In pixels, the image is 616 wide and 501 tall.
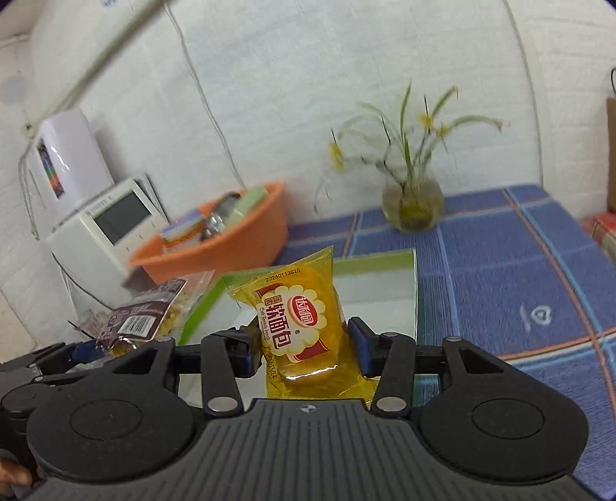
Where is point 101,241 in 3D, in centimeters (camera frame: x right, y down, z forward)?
(-51.7, -2.3, 57.3)

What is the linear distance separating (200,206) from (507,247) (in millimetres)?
643

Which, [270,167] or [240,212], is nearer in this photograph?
[240,212]

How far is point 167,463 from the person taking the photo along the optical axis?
3.5 centimetres

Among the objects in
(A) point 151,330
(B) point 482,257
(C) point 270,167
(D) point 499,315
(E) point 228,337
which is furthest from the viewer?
(C) point 270,167

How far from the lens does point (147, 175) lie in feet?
2.356

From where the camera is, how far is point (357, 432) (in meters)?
0.048

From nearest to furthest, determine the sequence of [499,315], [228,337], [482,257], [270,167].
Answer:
[228,337] < [499,315] < [482,257] < [270,167]

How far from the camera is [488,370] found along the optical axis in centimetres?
6.7

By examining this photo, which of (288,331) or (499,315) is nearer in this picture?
(288,331)

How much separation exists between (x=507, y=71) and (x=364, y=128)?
12.54 inches

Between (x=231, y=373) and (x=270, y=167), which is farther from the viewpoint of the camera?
(x=270, y=167)

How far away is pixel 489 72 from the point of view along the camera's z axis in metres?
0.374

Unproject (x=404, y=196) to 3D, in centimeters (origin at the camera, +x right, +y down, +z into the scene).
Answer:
(15.7, -9.0, 45.5)

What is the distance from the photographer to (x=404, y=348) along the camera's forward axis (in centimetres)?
8.4

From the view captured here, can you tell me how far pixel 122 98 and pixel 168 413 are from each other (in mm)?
871

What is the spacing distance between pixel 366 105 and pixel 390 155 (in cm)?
12.8

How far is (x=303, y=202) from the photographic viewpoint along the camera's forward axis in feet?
2.107

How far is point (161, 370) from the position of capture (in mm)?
66

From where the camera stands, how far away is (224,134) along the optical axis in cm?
59.7

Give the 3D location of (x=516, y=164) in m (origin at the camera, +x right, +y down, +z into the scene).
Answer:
(0.416, -0.174, 0.449)

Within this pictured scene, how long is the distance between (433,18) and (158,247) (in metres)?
0.744

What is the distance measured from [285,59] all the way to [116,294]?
29.01 inches
